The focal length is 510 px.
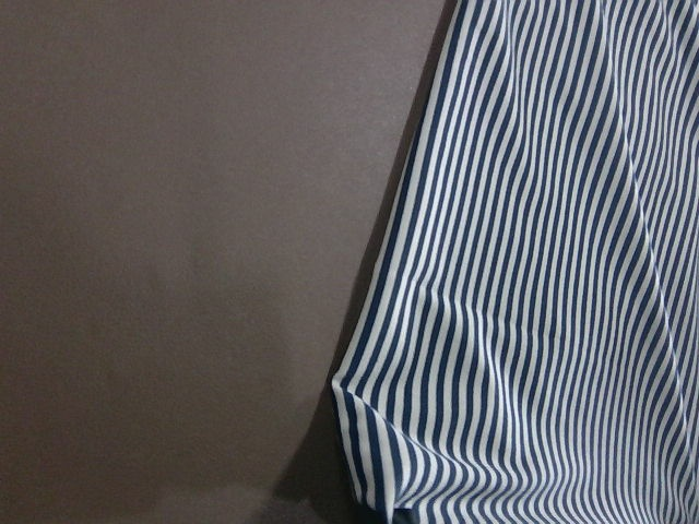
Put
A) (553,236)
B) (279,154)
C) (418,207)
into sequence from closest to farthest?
(279,154)
(418,207)
(553,236)

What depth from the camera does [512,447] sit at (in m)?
0.211

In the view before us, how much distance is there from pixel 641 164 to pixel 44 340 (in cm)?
28.5

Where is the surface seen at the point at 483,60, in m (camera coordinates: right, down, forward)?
(0.058, -0.089, 0.220)

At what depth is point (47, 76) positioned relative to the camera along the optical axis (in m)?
0.143

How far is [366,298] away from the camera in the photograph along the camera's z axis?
0.189 m

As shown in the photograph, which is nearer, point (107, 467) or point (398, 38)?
point (107, 467)

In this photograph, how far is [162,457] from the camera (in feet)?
0.500

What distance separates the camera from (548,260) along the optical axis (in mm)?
237

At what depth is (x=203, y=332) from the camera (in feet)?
0.525

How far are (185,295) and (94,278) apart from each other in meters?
0.026

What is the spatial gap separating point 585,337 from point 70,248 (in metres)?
0.225

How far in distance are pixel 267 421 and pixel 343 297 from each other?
0.050m

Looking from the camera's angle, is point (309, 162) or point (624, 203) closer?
point (309, 162)

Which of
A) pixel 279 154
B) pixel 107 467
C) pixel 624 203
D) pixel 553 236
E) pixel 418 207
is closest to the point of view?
pixel 107 467

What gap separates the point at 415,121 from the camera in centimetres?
20.5

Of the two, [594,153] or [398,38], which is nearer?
[398,38]

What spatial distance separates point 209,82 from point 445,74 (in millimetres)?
100

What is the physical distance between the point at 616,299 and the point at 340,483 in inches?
6.77

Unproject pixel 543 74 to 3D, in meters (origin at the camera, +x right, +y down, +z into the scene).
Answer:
(0.091, -0.090, 0.240)

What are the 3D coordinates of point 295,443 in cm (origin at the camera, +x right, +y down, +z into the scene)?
(-1.9, 6.1, 17.3)

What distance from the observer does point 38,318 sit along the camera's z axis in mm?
139

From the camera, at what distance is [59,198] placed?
0.143 m
